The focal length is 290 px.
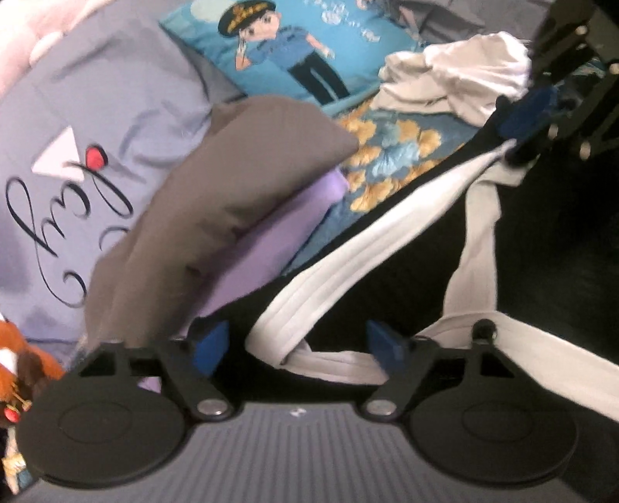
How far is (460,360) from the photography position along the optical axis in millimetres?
75

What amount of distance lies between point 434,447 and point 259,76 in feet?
1.498

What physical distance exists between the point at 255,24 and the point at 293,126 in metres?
0.305

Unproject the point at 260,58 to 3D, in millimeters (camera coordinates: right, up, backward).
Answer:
(-55, 292, -361)

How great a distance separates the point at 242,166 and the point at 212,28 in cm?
36.0

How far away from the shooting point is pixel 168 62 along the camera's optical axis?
38.0cm

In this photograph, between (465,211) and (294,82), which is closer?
(465,211)

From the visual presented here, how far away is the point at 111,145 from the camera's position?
37.3cm

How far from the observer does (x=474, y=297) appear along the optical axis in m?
0.118

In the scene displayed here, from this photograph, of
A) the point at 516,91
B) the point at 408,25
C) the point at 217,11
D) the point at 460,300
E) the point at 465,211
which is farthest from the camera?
the point at 408,25

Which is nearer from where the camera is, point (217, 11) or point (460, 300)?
point (460, 300)

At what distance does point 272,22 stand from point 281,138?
31.5cm

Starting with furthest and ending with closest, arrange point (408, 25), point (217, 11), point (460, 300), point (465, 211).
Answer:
1. point (408, 25)
2. point (217, 11)
3. point (465, 211)
4. point (460, 300)

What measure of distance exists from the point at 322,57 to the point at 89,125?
1.261ft

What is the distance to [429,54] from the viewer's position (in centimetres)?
27.9

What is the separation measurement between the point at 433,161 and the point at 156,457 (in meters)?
0.257

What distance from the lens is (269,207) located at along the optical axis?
182 mm

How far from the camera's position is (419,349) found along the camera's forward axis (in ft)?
0.286

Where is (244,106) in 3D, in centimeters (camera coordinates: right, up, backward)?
(-5.4, 14.9, -26.4)

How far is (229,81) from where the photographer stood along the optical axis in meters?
0.429

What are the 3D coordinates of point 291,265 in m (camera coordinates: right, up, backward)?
(-0.004, -0.009, -0.219)

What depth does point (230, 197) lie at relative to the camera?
0.174 meters

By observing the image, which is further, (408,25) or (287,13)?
(408,25)
